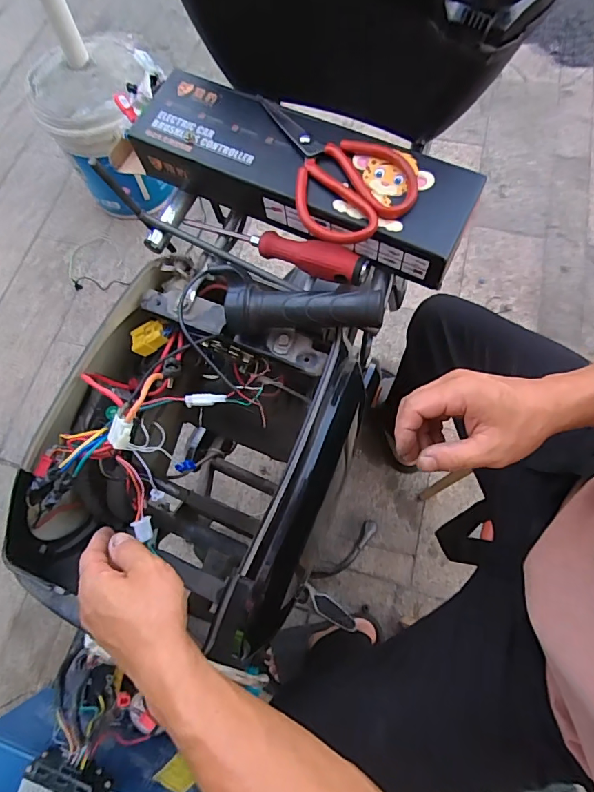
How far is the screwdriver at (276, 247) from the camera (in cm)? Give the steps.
Edges: (183, 224), (368, 271)
Physical size across the view ≈ 19.2 cm
Size in the image = √((368 − 183)² + (271 − 224)²) = 191 px
Focal length ≈ 470 px
Distance = focal length × physical size ÷ size in the image = 470 × 19.2 ÷ 191 = 47.2 cm
